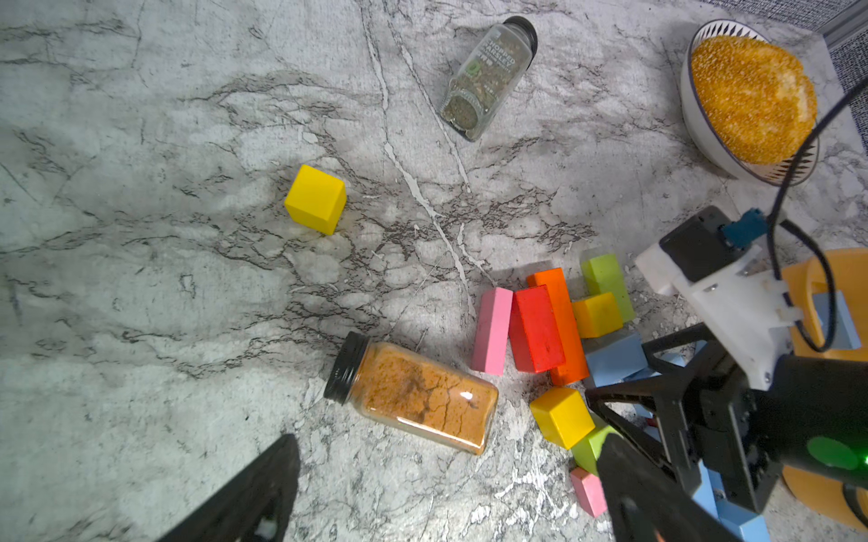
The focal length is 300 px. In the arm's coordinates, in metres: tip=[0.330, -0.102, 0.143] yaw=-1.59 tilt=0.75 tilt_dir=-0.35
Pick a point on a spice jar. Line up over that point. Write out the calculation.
Spice jar: at (417, 397)
Where the gripper would land: (399, 403)
Gap right in the picture ≈ 0.011 m
Gap up in the picture ≈ 0.002 m
Picture right, in the arm's axes = (cos(yaw), sin(yaw)) = (cos(-1.59), sin(-1.59)) = (-0.019, -1.000)
Picture up, in the arm's axes = (-sin(yaw), cos(yaw)) = (1.000, -0.019)
Move = gap right · picture right + gap up · picture up = 0.011 · (-0.019, -1.000) + 0.002 · (1.000, -0.019) = (0.002, -0.011) m
New position = tip + move = (0.330, -0.102) + (0.002, -0.011) = (0.332, -0.113) m
Length of the move = √(0.002² + (-0.011)²) = 0.011 m
Lined up to begin with (within 0.02 m)? 0.011 < 0.02, so yes
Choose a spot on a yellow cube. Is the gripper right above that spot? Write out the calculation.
Yellow cube: at (315, 198)
Where the gripper would land: (399, 403)
Gap right in the picture ≈ -0.058 m
Gap up in the picture ≈ 0.120 m
Picture right, in the arm's axes = (cos(yaw), sin(yaw)) = (cos(-1.59), sin(-1.59)) = (-0.019, -1.000)
Picture up, in the arm's axes = (-sin(yaw), cos(yaw)) = (1.000, -0.019)
Move = gap right · picture right + gap up · picture up = -0.058 · (-0.019, -1.000) + 0.120 · (1.000, -0.019) = (0.121, 0.056) m
New position = tip + move = (0.330, -0.102) + (0.121, 0.056) = (0.451, -0.046) m
Length of the move = √(0.121² + 0.056²) = 0.133 m
Lined up (within 0.02 m)? 0.133 ≥ 0.02, so no
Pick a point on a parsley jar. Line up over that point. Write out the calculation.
Parsley jar: at (489, 77)
Where the gripper would land: (399, 403)
Gap right in the picture ≈ 0.064 m
Gap up in the picture ≈ 0.228 m
Picture right, in the arm's axes = (cos(yaw), sin(yaw)) = (cos(-1.59), sin(-1.59)) = (-0.019, -1.000)
Picture up, in the arm's axes = (-sin(yaw), cos(yaw)) = (1.000, -0.019)
Move = gap right · picture right + gap up · picture up = 0.064 · (-0.019, -1.000) + 0.228 · (1.000, -0.019) = (0.227, -0.068) m
New position = tip + move = (0.330, -0.102) + (0.227, -0.068) = (0.557, -0.170) m
Length of the move = √(0.227² + (-0.068)²) = 0.237 m
Lined up to begin with (within 0.02 m)? 0.237 ≥ 0.02, so no
